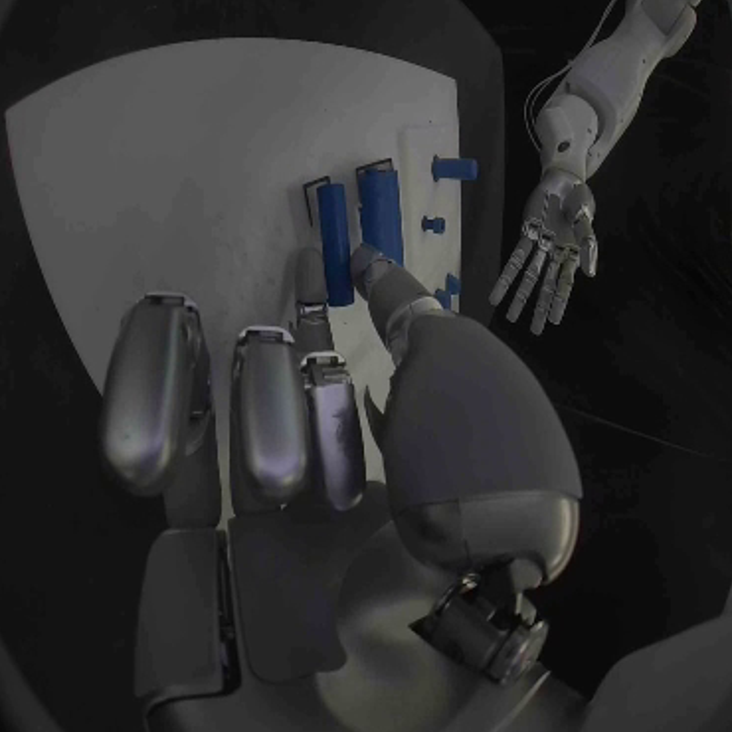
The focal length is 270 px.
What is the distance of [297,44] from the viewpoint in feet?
0.355

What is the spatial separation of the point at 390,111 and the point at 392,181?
88mm

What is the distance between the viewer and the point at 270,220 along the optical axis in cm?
13.2

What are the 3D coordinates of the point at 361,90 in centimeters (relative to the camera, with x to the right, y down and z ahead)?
(-0.3, -16.4, 15.4)

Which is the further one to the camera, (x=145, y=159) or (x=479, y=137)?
(x=479, y=137)

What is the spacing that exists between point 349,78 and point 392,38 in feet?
0.271

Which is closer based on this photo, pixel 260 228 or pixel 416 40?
pixel 260 228

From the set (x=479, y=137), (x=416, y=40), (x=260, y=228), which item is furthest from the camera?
(x=479, y=137)

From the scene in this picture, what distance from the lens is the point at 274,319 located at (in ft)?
0.493

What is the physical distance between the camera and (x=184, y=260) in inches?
4.01

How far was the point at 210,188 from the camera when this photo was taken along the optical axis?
10.2 cm

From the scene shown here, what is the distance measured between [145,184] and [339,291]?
0.359 feet

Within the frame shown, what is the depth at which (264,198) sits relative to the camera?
0.126 meters

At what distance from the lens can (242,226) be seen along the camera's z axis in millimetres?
120

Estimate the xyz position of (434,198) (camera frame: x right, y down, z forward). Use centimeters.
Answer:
(7.9, -15.1, 27.2)

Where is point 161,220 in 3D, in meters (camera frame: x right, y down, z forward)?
(-0.090, -0.049, 0.088)

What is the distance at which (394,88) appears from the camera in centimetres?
18.0

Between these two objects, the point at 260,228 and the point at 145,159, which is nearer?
the point at 145,159

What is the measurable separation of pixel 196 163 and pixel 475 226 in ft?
1.519

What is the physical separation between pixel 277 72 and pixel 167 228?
9.4cm

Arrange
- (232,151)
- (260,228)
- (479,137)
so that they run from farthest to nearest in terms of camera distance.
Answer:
(479,137)
(260,228)
(232,151)

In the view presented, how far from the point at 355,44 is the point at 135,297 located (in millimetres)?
199

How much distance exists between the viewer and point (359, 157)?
16.9 centimetres
